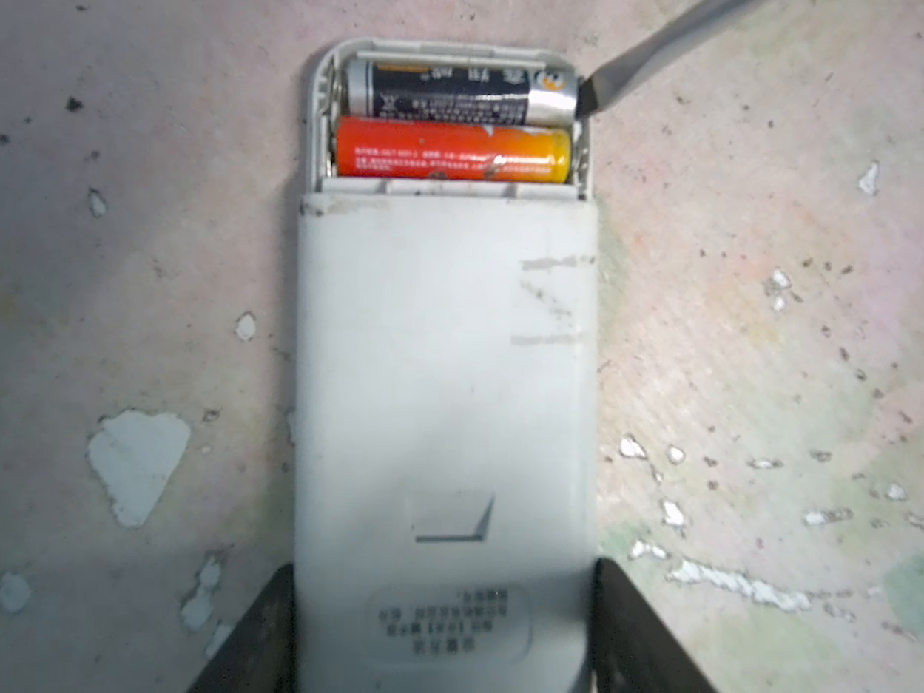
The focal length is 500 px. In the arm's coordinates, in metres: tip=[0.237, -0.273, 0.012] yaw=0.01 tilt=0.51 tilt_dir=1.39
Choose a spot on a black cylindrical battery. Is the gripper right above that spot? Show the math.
Black cylindrical battery: pixel (460, 90)
Spot straight below the gripper: (438, 584)
Gap right in the picture ≈ 0.005 m
Gap up in the picture ≈ 0.089 m
Picture right, in the arm's axes = (cos(yaw), sin(yaw)) = (cos(0.01), sin(0.01)) = (1.000, 0.010)
Picture up, in the arm's axes = (-sin(yaw), cos(yaw)) = (-0.010, 1.000)
Move = gap right × picture right + gap up × picture up = 0.005 × (1.000, 0.010) + 0.089 × (-0.010, 1.000) = (0.004, 0.089) m
Goal = tip + move = (0.237, -0.273) + (0.004, 0.089) = (0.241, -0.184) m
Distance to move = √(0.004² + 0.089²) = 0.089 m
Lined up (within 0.02 m)? 0.089 ≥ 0.02, so no
